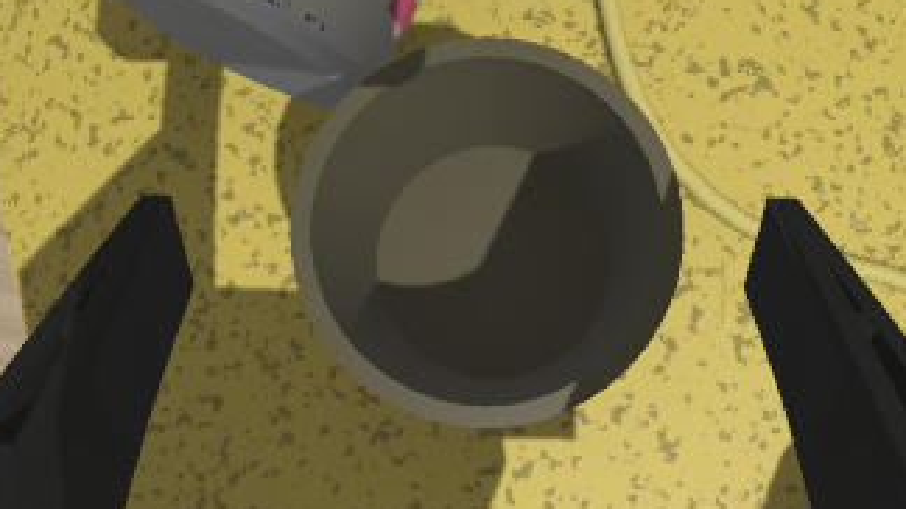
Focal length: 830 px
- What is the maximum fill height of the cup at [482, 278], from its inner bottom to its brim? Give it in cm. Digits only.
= 6.3
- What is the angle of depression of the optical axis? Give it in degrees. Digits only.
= 83
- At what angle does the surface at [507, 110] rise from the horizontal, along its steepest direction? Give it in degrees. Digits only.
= 88
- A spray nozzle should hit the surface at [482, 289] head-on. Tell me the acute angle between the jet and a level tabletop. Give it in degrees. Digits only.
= 90
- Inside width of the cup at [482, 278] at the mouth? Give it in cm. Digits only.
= 6.3
